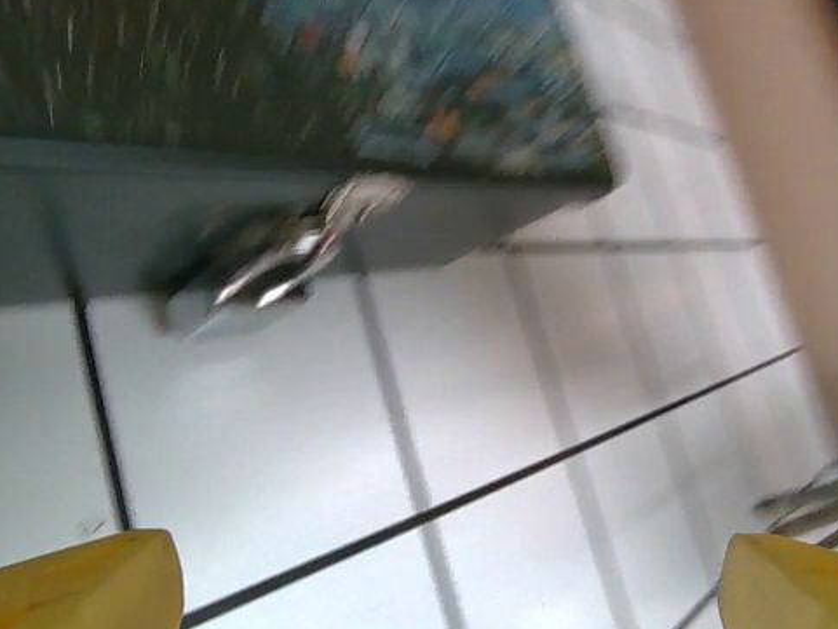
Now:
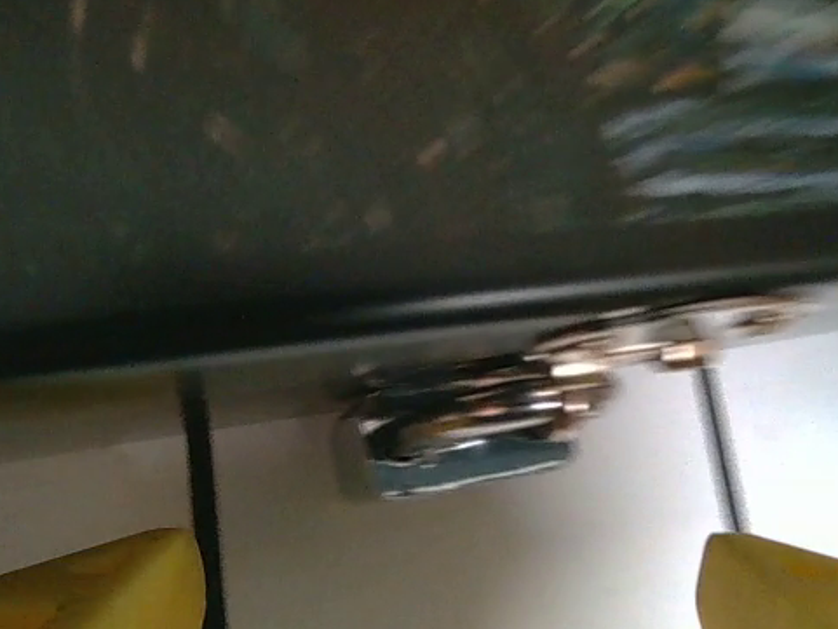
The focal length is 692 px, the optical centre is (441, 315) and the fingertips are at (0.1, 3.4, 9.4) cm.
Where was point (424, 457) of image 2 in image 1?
[230, 301]
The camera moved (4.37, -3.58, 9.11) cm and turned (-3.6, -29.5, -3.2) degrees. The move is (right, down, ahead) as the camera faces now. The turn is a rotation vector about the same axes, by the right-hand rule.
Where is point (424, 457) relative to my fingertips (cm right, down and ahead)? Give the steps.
Same point in image 1: (230, 301)
Lens distortion: small
With the camera's turn undone = (230, 301) rotated by (3.6, 29.5, 3.2) degrees = (597, 256)
Shift in y = 256 - 457 = -201 px
Pixels from centre = 256 - 315 = -59 px
Depth = (focal length × move down - pixels from centre × move ahead) / shift = (692 × (-3.58) - (-59) × 9.11) / (-201) = (-2477.36 - (-537.49)) / (-201) = -1939.87 / (-201) = 9.7 cm
Right of the camera = (x - centre x) × depth / focal length = (424 - 441) × 9.7 / 692 = -0.2 cm
Down from the camera = (y - centre y) × depth / focal length = (457 - 315) × 9.7 / 692 = 2.0 cm
Offset = (right, down, depth) - fingertips = (-0.2, 2.0, 9.7) - (0.1, 3.4, 9.4) = (-0.3, -1.4, 0.3) cm
Between the fingers? maybe
